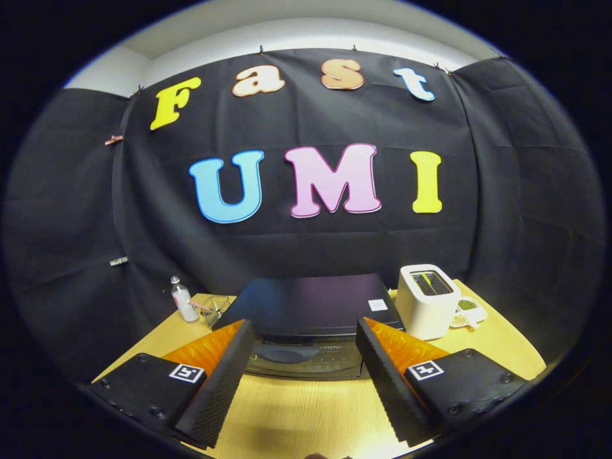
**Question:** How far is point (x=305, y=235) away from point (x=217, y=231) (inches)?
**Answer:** Somewhere around 15.7 inches.

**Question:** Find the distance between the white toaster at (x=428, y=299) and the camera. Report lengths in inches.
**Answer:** About 15.4 inches from the camera.

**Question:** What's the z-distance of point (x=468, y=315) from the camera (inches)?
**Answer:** Maybe 15.9 inches.

